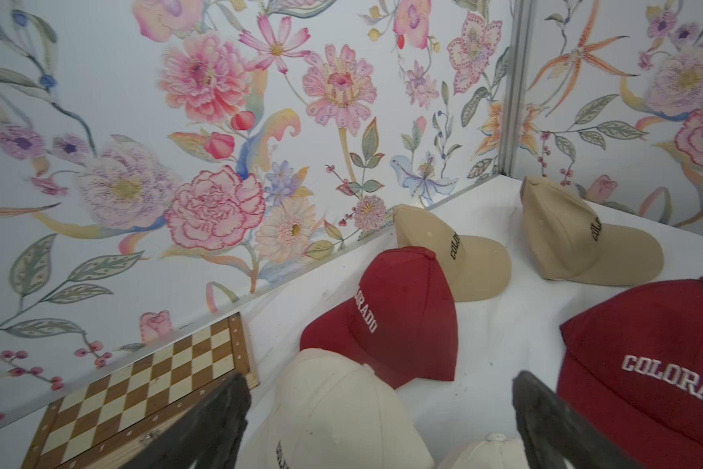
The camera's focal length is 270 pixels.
the dark red baseball cap at (392, 328) fingertip range: 241 mm
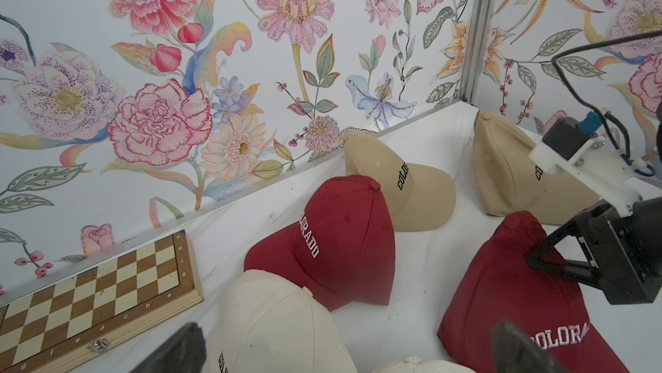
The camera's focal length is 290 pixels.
the red cap at (331, 253) fingertip range: 287 mm
